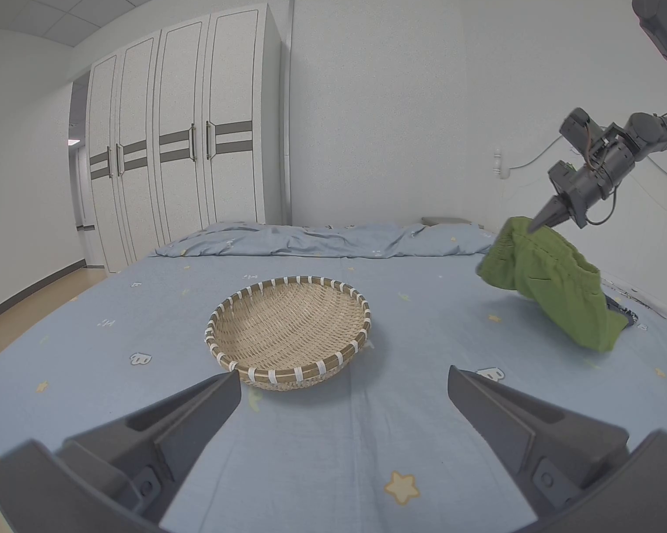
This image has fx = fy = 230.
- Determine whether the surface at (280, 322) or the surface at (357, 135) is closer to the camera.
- The surface at (280, 322)
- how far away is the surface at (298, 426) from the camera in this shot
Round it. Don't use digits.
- Twenty-five centimetres
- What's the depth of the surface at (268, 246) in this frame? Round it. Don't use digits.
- Ninety centimetres
